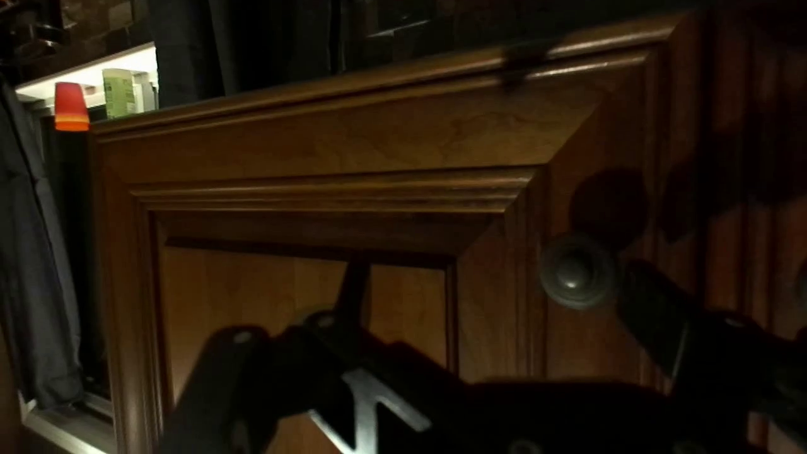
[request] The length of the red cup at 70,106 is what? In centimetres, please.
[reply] Approximately 13 centimetres.
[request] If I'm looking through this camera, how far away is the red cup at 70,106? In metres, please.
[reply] Roughly 1.23 metres from the viewpoint.
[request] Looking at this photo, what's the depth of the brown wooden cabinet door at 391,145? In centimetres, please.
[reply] 23 centimetres or so.
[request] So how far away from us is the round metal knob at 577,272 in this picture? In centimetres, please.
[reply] Depth: 16 centimetres.
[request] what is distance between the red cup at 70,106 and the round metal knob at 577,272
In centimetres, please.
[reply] My estimate is 148 centimetres.
